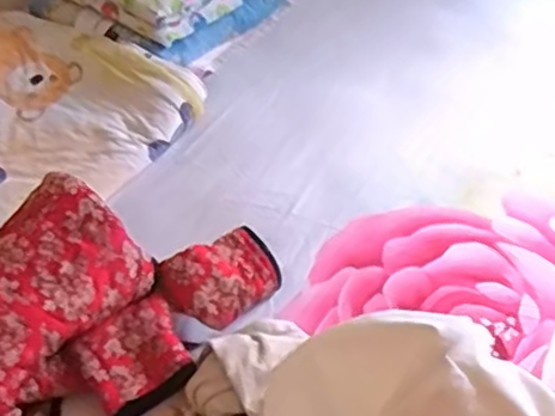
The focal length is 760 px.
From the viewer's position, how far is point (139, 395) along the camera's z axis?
3.105 ft

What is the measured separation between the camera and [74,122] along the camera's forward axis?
51.41 inches

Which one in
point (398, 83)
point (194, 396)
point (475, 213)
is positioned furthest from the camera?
point (398, 83)

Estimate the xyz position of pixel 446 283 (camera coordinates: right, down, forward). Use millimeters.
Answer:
(238, 107, 1050)

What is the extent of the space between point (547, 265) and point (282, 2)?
836 millimetres

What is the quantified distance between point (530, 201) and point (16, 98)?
0.875 meters

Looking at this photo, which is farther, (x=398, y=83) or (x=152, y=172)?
(x=398, y=83)

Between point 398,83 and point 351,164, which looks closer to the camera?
point 351,164

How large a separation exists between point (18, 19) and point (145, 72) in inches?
14.45

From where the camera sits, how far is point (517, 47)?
144.0 centimetres

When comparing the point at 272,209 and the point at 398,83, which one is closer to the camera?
the point at 272,209

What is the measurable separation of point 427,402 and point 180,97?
41.51 inches

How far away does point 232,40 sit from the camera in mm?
1534

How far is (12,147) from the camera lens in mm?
1279

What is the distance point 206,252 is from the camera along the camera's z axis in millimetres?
1046

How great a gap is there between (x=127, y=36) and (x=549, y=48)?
0.787 m

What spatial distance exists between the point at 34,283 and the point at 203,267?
0.211 m

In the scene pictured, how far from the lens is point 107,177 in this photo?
1.223 meters

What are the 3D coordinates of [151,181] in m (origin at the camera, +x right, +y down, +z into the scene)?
(-0.201, -0.043, 1.242)

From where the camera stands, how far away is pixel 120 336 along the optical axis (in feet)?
3.218

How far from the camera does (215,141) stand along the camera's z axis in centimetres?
130.6

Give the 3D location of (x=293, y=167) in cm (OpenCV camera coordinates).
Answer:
(2.8, -6.6, 125.4)

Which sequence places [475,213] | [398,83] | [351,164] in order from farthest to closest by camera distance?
[398,83] > [351,164] > [475,213]
